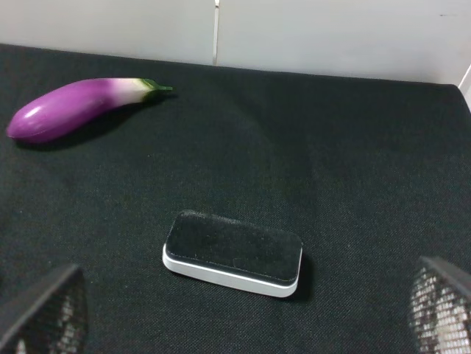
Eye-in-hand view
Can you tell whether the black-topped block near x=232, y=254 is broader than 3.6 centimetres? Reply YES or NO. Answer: YES.
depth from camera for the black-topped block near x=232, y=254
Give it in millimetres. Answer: 406 millimetres.
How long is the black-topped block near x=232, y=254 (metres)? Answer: 0.123 metres.
